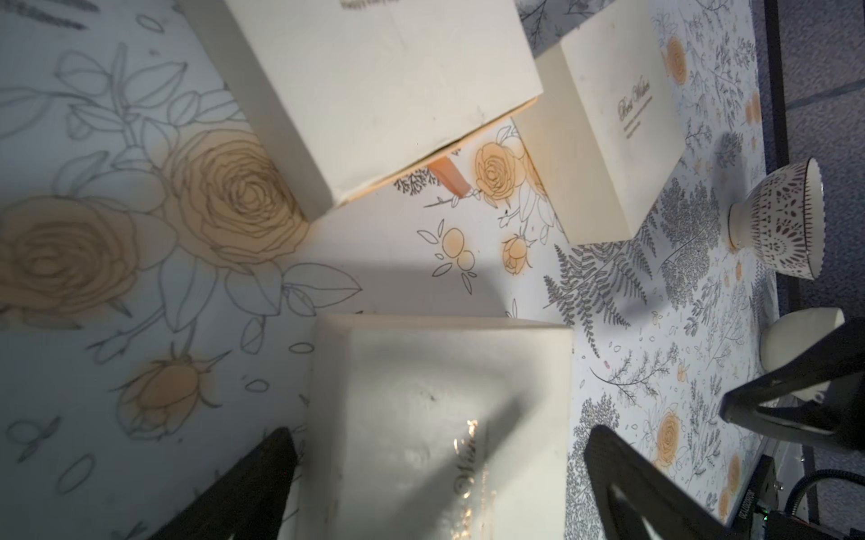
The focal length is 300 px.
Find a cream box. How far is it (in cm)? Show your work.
Pixel: (599, 130)
Opposite edges: (570, 32), (633, 235)
Size in the image = √((633 − 570)² + (235 − 32)²) = 213 px
True size ≈ 9.1 cm
Depth = focal length × true size / size in the image = 300 × 9.1 / 213 = 12.8 cm
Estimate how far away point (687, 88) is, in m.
0.283
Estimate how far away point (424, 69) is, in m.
0.088
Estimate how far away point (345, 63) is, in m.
0.075
